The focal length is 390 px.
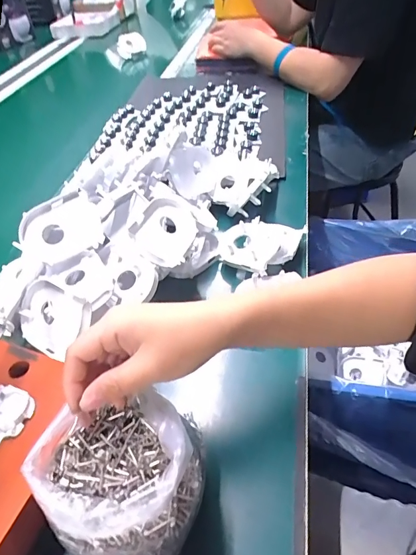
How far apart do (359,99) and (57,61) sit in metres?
1.073

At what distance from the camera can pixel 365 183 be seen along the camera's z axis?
3.640 ft

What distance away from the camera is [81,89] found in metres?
1.542

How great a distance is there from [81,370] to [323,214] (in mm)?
1473

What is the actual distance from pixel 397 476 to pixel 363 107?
83.9cm

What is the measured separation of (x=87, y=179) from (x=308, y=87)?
678 millimetres

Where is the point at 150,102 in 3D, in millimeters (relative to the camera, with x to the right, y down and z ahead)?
(-124, -374, 830)

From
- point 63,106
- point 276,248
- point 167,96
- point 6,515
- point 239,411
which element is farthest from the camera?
point 63,106

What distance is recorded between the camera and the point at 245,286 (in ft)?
1.547

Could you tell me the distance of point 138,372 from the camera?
25.4 centimetres

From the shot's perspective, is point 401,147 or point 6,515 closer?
point 6,515

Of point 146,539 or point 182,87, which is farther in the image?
point 182,87

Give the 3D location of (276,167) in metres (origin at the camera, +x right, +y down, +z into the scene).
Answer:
(0.110, -0.176, 0.624)

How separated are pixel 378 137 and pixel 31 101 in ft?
4.261

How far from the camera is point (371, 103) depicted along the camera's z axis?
946mm

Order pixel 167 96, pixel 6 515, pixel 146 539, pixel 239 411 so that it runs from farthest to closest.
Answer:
pixel 167 96
pixel 239 411
pixel 6 515
pixel 146 539

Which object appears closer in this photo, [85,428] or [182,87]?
[85,428]

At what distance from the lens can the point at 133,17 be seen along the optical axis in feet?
4.652

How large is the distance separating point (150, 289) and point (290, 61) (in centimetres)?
72.5

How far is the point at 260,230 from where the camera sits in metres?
0.508

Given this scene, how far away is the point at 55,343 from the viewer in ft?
1.210

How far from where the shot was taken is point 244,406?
413 millimetres

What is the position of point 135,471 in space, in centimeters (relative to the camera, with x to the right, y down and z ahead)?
(-4.7, 12.6, 25.1)
